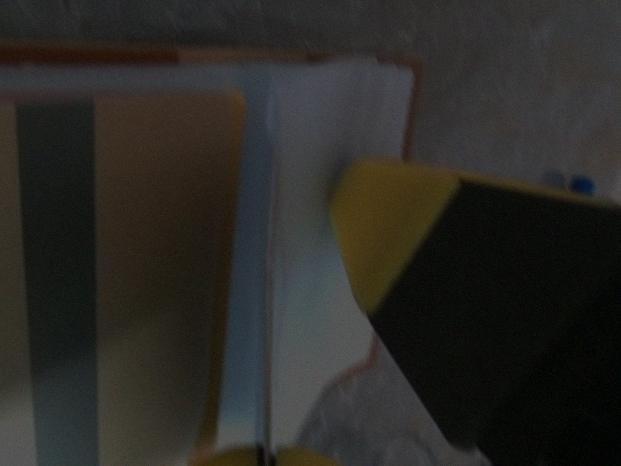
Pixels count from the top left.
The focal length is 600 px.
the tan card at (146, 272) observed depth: 4.2 in.
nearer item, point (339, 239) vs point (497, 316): Point (497, 316).
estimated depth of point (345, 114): 5.9 in.
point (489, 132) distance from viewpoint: 10.4 in.
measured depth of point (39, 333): 3.6 in.
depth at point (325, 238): 6.2 in.
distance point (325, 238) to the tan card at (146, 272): 2.4 in.
